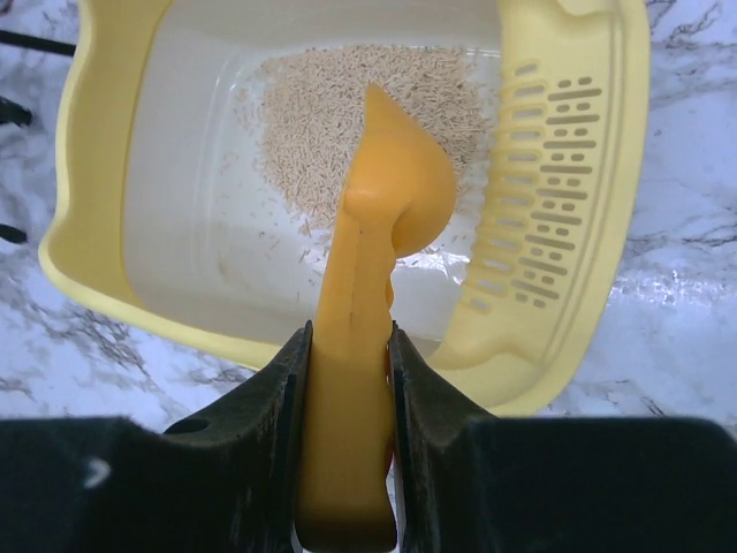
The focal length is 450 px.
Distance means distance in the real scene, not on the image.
Operator: For the log: distance between point (576, 57) and point (597, 392)? Tell me briefly.
Robot: Approximately 214 mm.
Operator: For the log: distance between point (331, 35) and point (43, 69)? Tell me briefly.
Robot: roughly 391 mm
Operator: From this vantage point, how far off is point (576, 57)? Tell me briefly.
Robot: Point (576, 57) sits about 231 mm away.
Operator: depth of point (331, 35)
Tell me briefly.
Robot: 368 mm.
Operator: Checking: how far is point (405, 292) from point (598, 192)? Tell me briefly.
Robot: Somewhere around 166 mm.
